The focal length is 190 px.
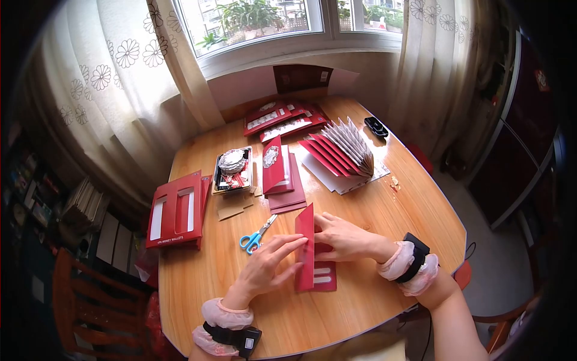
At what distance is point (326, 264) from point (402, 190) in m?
0.289

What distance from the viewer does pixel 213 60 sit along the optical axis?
2.206ft

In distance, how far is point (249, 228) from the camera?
1.449 ft

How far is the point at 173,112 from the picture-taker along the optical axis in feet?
2.125

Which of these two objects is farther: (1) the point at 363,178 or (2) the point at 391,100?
(2) the point at 391,100

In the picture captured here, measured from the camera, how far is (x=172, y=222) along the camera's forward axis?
0.421m

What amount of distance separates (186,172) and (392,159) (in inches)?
28.07

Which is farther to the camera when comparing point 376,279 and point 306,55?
point 306,55

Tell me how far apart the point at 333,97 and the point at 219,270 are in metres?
0.841

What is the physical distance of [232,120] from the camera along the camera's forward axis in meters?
0.786

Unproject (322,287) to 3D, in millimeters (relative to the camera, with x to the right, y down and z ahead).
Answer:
(77, 220, 327)

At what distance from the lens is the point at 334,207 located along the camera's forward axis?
0.443 m

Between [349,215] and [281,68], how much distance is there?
0.598 meters

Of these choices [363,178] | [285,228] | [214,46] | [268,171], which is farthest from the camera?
[214,46]

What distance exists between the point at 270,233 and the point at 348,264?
0.192 m

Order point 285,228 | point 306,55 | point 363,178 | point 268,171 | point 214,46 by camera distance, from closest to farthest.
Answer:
1. point 285,228
2. point 363,178
3. point 268,171
4. point 306,55
5. point 214,46

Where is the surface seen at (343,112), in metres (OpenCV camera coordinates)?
(0.239, -0.279, 0.699)

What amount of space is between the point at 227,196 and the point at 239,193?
0.038m

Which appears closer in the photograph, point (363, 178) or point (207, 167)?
point (363, 178)

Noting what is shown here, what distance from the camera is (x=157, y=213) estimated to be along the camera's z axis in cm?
45.1

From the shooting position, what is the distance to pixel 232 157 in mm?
550

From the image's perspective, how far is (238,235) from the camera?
1.425 feet

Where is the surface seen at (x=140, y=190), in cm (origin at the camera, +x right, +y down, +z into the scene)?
(-86.3, 6.3, 85.6)
